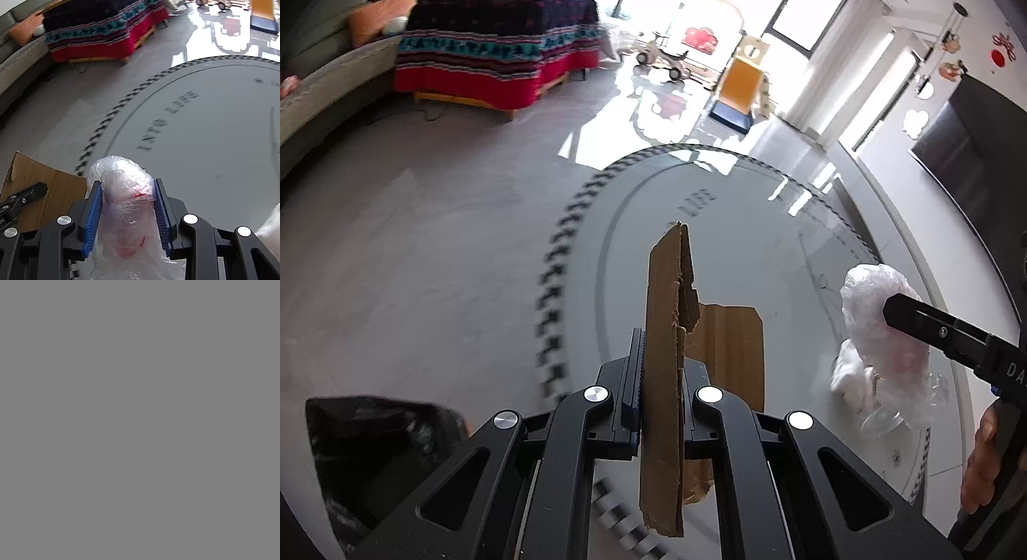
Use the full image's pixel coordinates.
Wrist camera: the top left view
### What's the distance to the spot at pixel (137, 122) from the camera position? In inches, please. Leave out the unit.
15.1

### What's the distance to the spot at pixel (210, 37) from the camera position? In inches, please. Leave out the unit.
56.9

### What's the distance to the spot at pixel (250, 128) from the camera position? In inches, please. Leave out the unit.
12.1

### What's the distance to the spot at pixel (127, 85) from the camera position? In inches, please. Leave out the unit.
47.6

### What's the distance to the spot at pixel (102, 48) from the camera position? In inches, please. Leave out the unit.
50.6

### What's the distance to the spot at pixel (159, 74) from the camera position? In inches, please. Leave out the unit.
18.5

